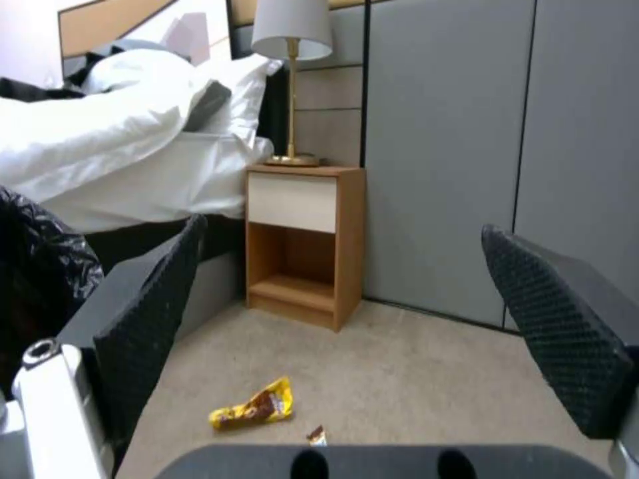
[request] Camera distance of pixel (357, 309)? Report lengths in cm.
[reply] Roughly 129.9 cm from the viewpoint.
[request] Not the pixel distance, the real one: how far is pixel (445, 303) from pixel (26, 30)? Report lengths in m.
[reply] My estimate is 2.979 m.
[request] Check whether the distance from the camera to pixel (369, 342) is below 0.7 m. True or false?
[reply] False
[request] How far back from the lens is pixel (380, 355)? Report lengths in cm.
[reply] Pixel (380, 355) sits about 99.2 cm away.
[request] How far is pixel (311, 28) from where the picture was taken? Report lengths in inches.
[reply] 43.0 in or so.
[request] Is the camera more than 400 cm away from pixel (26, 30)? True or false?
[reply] False
